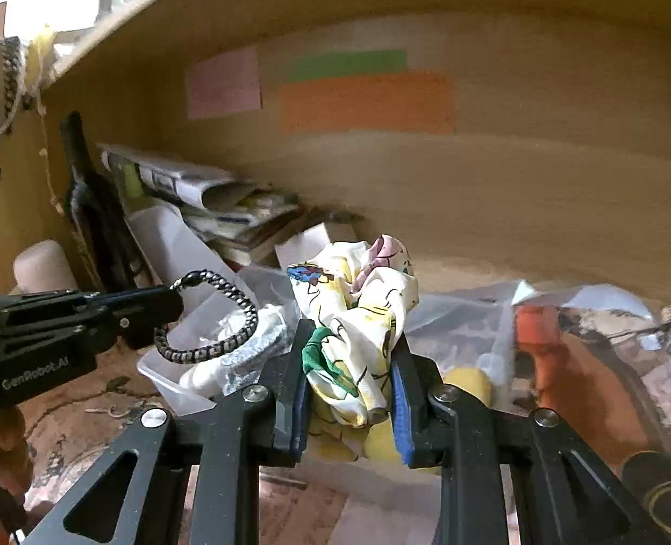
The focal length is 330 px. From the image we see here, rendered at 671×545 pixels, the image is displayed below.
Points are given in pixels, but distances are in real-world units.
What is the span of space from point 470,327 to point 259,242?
23.7 cm

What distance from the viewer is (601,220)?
0.259m

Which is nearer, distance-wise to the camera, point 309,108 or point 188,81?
point 309,108

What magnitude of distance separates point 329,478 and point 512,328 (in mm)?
172

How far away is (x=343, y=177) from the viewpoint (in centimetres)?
37.8

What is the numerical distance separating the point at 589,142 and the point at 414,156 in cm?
18.7

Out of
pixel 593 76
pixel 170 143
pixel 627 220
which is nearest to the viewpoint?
pixel 593 76

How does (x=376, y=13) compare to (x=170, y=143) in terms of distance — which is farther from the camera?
(x=170, y=143)

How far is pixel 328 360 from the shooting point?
0.092m

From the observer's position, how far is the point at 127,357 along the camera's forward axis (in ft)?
1.094

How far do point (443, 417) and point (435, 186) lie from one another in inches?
11.85

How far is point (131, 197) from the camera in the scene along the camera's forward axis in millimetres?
341

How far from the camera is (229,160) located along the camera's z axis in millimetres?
442

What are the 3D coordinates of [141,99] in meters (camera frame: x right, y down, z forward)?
(-0.323, -0.276, 0.420)

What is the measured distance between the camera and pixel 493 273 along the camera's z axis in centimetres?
34.9

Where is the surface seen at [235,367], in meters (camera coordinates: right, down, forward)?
(-0.072, 0.068, 0.224)

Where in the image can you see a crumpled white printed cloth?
(361, 308)

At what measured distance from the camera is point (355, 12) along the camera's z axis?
250mm
